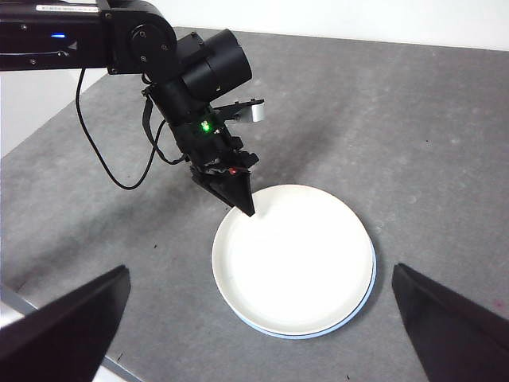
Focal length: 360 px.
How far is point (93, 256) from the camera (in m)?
0.55
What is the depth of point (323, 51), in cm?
80.6
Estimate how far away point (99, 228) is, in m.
0.59
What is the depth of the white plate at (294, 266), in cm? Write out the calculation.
Actual size ≈ 20.0 cm
Opposite edges: (231, 306), (357, 218)
Apparent size = √((357 − 231)² + (306 − 218)²) = 154 px
Depth = focal length × actual size / apparent size = 360 × 20.0 / 154 = 46.8 cm
